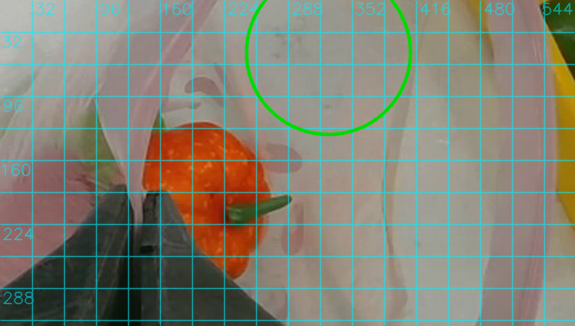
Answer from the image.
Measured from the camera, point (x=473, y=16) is 52.1 cm away.
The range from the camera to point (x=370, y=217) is 46.4 cm.
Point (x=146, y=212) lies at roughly 12.3 cm from the camera.
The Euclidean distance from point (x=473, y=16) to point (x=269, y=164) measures 19.2 cm.
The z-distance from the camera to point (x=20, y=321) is 7.5 cm.
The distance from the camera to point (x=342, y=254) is 45.3 cm.
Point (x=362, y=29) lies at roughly 49.4 cm from the camera.
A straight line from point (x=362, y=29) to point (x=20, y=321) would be 44.1 cm long.
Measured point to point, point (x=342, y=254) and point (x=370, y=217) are 3.1 cm apart.
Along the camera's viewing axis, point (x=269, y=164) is 45.1 cm out.
